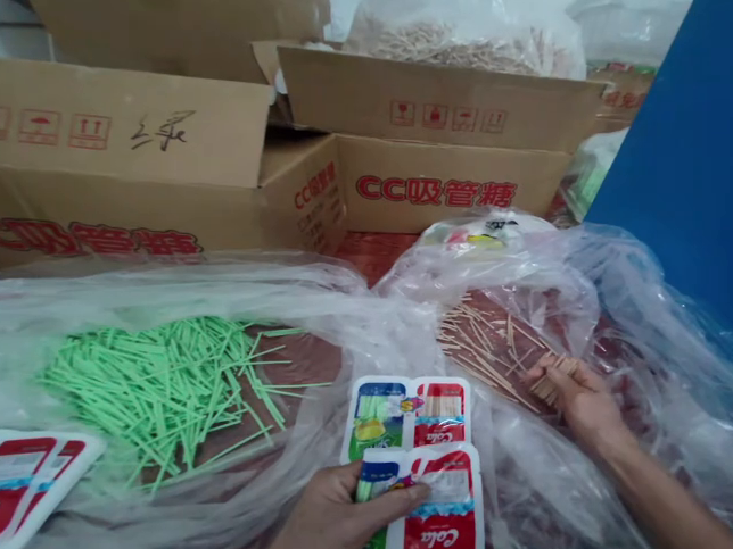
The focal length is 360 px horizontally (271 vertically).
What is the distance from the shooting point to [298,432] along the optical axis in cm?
40.1

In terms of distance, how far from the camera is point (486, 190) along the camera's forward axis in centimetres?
65.2

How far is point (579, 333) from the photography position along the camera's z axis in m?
0.434

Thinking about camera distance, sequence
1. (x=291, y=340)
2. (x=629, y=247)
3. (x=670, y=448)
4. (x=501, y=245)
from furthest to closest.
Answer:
(x=501, y=245) > (x=291, y=340) > (x=629, y=247) > (x=670, y=448)

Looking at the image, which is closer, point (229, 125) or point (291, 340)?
point (229, 125)

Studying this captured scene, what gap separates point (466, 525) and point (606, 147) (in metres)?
0.738

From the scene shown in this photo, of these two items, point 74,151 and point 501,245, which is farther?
point 501,245

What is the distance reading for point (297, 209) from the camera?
0.495 metres

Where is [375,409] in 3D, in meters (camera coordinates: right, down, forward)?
(0.010, 0.188, 0.381)

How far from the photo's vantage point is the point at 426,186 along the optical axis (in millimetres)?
664

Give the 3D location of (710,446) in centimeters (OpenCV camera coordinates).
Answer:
(33.2, 22.5, 28.0)

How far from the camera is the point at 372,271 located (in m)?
0.680

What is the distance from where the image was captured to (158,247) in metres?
0.511

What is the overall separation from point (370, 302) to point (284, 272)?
0.388 ft

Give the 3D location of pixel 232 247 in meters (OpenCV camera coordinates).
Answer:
(-0.156, -0.044, 0.485)

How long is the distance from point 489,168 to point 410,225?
23.4cm

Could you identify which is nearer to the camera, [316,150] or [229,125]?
[229,125]

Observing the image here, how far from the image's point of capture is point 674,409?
1.062ft

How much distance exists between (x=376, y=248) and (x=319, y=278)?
29.0 centimetres

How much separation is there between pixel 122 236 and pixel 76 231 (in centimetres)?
5.3

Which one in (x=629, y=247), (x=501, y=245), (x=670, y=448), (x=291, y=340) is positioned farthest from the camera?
(x=501, y=245)

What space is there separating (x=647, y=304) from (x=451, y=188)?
1.420ft

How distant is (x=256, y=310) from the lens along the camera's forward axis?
0.414 meters
